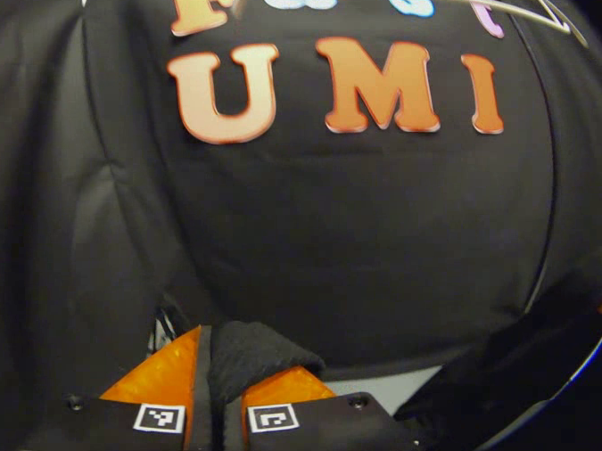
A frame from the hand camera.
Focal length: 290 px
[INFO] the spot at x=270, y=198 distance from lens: 31 inches.
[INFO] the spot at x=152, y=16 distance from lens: 23 inches.
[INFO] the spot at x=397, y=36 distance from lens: 27 inches.
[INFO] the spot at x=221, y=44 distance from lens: 26 inches.
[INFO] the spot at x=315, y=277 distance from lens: 34 inches.
